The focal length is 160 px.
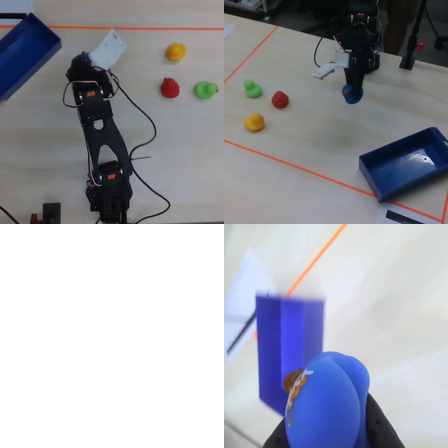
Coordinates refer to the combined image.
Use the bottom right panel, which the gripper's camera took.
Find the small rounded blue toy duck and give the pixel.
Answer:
(325, 404)

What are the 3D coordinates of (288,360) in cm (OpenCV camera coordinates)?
(-9.5, 4.9, 31.4)

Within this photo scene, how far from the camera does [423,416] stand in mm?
201

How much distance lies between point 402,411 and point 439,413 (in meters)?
0.041

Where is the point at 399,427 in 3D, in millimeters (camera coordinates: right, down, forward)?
(85, 122, 215)

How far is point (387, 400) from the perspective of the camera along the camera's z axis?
0.223 m

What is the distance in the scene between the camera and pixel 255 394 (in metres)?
0.379

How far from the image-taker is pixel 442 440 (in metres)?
0.191

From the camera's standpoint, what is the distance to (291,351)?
0.308 m

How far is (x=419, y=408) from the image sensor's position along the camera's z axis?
204mm

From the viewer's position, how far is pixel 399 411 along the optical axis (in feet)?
0.707

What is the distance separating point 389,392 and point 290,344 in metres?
0.192

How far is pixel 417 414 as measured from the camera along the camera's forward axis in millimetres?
205
